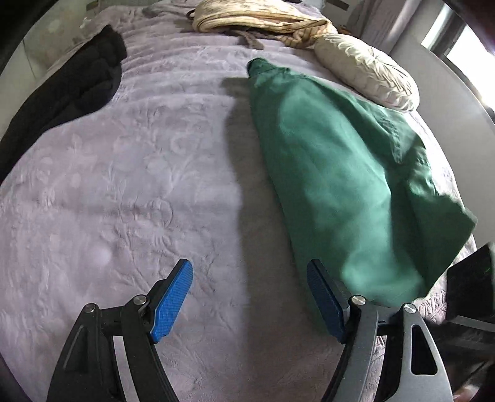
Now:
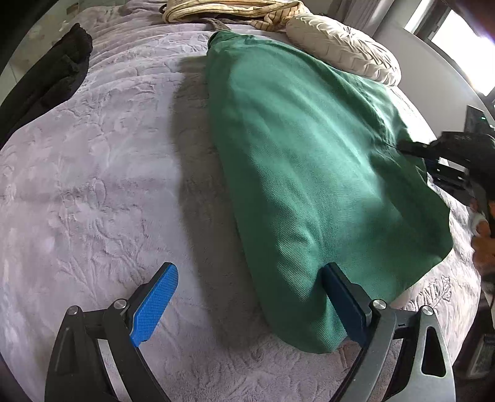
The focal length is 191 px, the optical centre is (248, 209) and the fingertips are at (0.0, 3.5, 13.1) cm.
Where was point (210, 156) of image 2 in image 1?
[268, 186]
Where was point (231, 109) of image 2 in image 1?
[282, 147]
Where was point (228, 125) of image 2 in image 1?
[281, 161]
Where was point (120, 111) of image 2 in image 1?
[174, 130]
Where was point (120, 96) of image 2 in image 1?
[171, 114]
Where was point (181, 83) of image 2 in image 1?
[232, 109]
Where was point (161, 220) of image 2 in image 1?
[231, 240]
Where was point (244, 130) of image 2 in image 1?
[295, 167]
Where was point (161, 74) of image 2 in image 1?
[210, 96]
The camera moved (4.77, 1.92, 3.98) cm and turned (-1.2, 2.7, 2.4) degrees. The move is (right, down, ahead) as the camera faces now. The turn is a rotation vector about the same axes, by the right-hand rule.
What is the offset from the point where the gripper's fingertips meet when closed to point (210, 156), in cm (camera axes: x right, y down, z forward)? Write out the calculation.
Same point in image 1: (268, 186)
Lens distortion: small
With the camera's turn undone = (268, 186) rotated by (1.2, -2.7, -2.4) degrees = (258, 181)
Shift in x = 258 - 210 = 48 px
Pixels from centre = 258 - 248 = 10 px
Depth = (focal length * move right - pixels from centre * move ahead) / shift = (191 * 4.77 - 10 * 3.98) / 48 = (911.07 - 39.8) / 48 = 871.27 / 48 = 18.2 cm
Right of the camera ~ -3.8 cm
Down from the camera ~ -5.2 cm
Offset = (right, down, depth) - fingertips = (-3.8, -5.2, 18.2) - (0.0, 3.5, 13.1) = (-3.8, -8.7, 5.1) cm
Between the fingers? no
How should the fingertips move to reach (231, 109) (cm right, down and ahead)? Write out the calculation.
Same point in image 1: (282, 147)
Lens distortion: too large to triangulate
Estimated depth ~ 14.7 cm
Right of the camera ~ -1.4 cm
Down from the camera ~ -8.6 cm
Offset = (right, down, depth) - fingertips = (-1.4, -8.6, 14.7) - (0.0, 3.5, 13.1) = (-1.4, -12.1, 1.6) cm
Between the fingers? no
